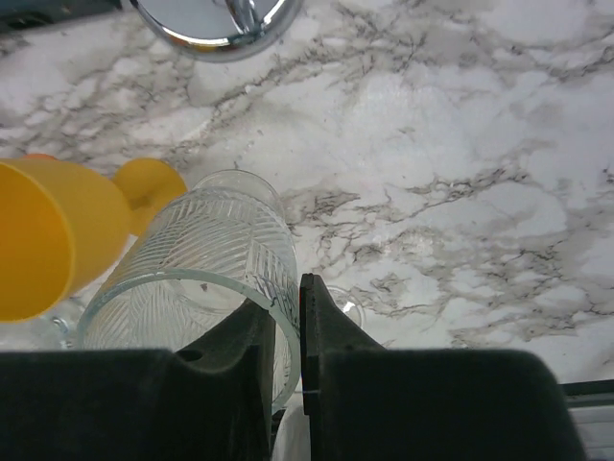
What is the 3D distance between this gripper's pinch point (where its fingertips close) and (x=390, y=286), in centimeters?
21.6

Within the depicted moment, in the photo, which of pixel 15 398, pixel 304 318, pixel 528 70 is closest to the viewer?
pixel 15 398

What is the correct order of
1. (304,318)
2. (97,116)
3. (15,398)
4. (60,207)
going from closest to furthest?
(15,398) → (304,318) → (60,207) → (97,116)

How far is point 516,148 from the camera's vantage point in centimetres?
31.2

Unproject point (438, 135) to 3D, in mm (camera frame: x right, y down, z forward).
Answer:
(108, -81, 314)

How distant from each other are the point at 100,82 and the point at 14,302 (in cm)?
20.7

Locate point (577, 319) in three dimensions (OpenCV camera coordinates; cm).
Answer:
(24.7, 8.0, 34.4)

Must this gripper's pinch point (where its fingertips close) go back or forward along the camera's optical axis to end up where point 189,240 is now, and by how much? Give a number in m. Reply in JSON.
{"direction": "back", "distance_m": 0.029}

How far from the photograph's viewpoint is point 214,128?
32.4 centimetres

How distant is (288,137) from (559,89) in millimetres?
224

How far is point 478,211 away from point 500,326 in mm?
113

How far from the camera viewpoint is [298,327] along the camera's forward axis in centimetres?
11.7

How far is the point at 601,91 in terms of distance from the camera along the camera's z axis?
29.8 centimetres

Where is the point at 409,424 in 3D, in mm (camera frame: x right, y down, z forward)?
(8, 15, 30)

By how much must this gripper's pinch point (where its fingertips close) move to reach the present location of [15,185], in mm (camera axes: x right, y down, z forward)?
(-161, -46, 62)

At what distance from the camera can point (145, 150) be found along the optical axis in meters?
0.332

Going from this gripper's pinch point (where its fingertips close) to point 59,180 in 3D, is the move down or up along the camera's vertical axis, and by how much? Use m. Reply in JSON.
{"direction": "up", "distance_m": 0.046}

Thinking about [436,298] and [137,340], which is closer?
[137,340]

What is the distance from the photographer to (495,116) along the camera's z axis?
12.10 inches

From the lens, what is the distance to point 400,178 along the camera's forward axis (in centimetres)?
32.4

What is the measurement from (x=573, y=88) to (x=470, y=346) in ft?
0.782

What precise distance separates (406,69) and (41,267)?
0.297 meters

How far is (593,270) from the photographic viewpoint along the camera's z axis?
0.332 m

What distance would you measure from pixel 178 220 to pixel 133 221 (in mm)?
239

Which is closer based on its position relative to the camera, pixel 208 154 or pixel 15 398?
pixel 15 398

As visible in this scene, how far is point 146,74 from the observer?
317 millimetres
